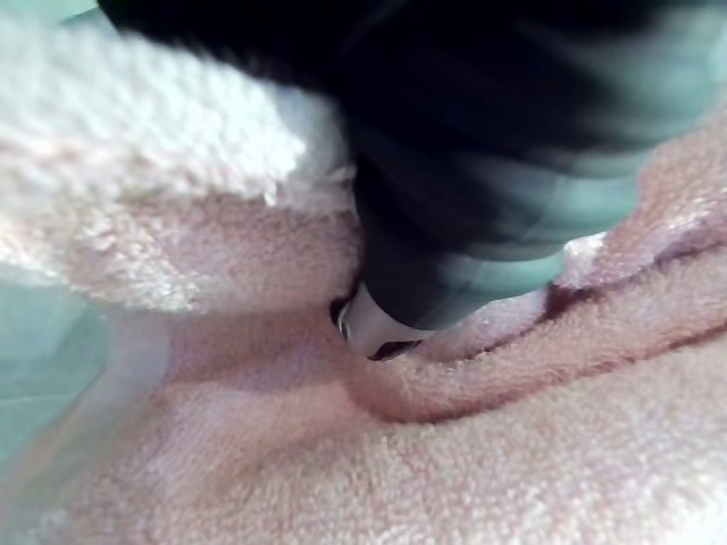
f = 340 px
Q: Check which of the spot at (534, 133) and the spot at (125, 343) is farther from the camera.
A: spot at (125, 343)
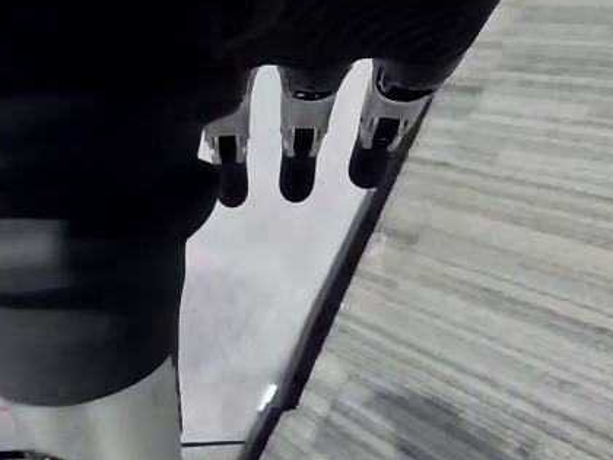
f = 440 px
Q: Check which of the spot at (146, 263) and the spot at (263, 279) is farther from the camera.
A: spot at (263, 279)
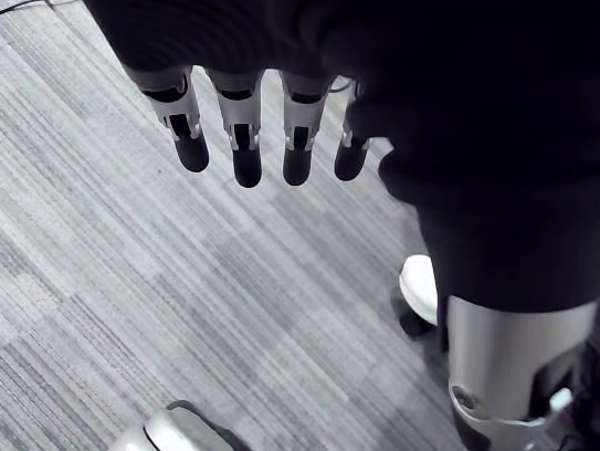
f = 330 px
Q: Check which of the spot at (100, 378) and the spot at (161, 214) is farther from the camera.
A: spot at (161, 214)
